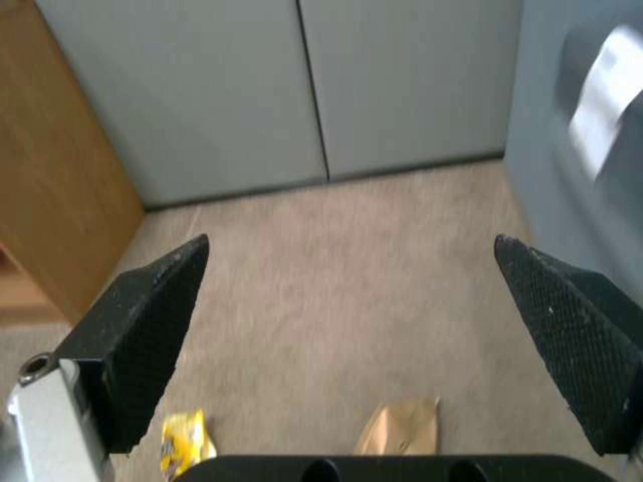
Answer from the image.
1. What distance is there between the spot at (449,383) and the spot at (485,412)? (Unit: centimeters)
About 5.0 cm.
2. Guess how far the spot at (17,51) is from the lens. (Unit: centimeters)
About 63.3 cm.
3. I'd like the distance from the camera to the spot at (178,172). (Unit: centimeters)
About 85.1 cm.
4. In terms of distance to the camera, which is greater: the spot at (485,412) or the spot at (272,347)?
The spot at (272,347).
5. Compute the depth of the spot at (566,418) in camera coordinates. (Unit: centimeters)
About 38.0 cm.
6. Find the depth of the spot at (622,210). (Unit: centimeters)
About 30.4 cm.
